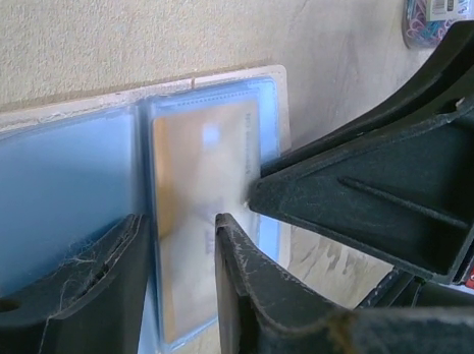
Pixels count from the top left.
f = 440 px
**Question:** the tan credit card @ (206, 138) less than 3 in from the end effector fingertips
Format: JSON
**Answer:** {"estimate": true}

